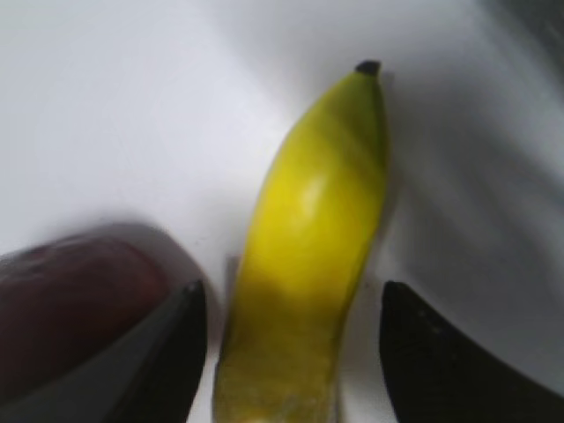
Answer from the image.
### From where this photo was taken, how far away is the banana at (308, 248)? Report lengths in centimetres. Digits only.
9.1

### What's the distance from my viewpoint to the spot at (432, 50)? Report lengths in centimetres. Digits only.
10.1

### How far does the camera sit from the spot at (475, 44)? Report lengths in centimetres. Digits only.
10.0

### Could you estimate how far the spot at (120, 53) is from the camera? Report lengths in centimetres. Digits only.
11.0

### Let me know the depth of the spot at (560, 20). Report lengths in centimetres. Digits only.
9.7

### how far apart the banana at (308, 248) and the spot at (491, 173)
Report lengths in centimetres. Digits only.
4.9

